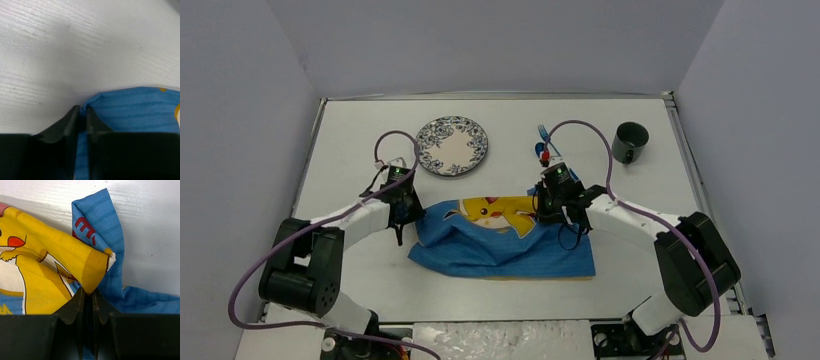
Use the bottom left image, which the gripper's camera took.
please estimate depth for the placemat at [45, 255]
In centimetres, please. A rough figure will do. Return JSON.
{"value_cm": 16}
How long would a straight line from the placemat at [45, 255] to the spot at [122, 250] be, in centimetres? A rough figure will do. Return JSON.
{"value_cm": 8}
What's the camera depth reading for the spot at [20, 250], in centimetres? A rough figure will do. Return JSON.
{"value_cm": 17}
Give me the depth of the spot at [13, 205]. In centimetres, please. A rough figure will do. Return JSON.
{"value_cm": 18}
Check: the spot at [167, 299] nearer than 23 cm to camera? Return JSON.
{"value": true}
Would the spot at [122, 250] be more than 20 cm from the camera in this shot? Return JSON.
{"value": false}
